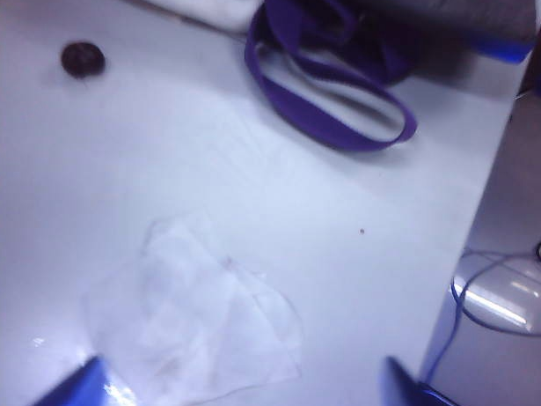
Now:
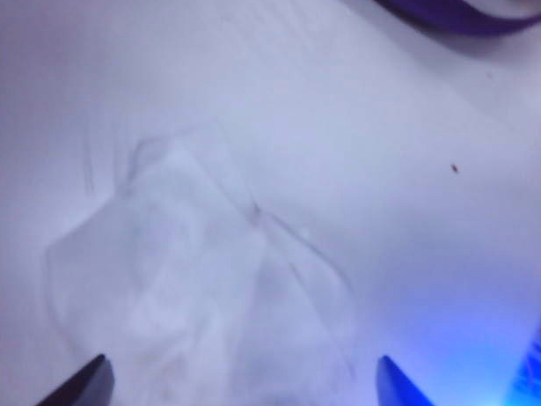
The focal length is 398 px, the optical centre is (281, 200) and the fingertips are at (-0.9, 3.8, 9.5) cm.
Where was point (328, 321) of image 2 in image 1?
[281, 336]
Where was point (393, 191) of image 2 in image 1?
[322, 246]
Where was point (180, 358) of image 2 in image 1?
[175, 361]
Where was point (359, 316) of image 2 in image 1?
[303, 331]
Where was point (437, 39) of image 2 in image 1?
[345, 154]
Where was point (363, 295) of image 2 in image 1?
[306, 316]
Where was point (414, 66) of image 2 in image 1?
[332, 170]
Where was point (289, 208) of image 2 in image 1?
[253, 260]
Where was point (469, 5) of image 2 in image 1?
[359, 134]
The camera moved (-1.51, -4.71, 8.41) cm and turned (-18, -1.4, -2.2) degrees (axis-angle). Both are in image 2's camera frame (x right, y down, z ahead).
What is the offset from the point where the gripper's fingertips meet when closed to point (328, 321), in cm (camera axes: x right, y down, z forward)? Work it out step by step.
In image 1: (281, 336)
Lens distortion: small
Corrected for the turn = (281, 336) rotated by (18, 1.4, 2.2) degrees = (288, 206)
Parallax in y = 206 - 321 = -115 px
Pixels from centre = 206 - 200 = 6 px
Depth = (focal length * move down - pixels from centre * move ahead) / parallax = (398 * (-4.71) - 6 * 8.41) / (-115) = (-1874.58 - 50.46) / (-115) = -1925.04 / (-115) = 16.7 cm
Right of the camera = (x - centre x) * depth / focal length = (328 - 281) * 16.7 / 398 = 2.0 cm
Down from the camera = (y - centre y) * depth / focal length = (321 - 200) * 16.7 / 398 = 5.1 cm
From the fingertips = (right, down, depth) - fingertips = (2.0, 5.1, 16.7) - (-0.9, 3.8, 9.5) = (2.9, 1.3, 7.2) cm
Would closing now pinch that exact spot? no
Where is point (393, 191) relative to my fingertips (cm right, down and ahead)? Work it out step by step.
In image 1: (322, 246)
Lens distortion: small
Corrected for the turn = (322, 246) rotated by (18, 1.4, 2.2) degrees = (333, 121)
Parallax in y = 121 - 191 = -70 px
Pixels from centre = 121 - 200 = -79 px
Depth = (focal length * move down - pixels from centre * move ahead) / parallax = (398 * (-4.71) - (-79) * 8.41) / (-70) = (-1874.58 - (-664.39)) / (-70) = -1210.19 / (-70) = 17.3 cm
Right of the camera = (x - centre x) * depth / focal length = (393 - 281) * 17.3 / 398 = 4.9 cm
Down from the camera = (y - centre y) * depth / focal length = (191 - 200) * 17.3 / 398 = -0.4 cm
From the fingertips = (right, down, depth) - fingertips = (4.9, -0.4, 17.3) - (-0.9, 3.8, 9.5) = (5.8, -4.2, 7.8) cm
Would closing now pinch that exact spot? no
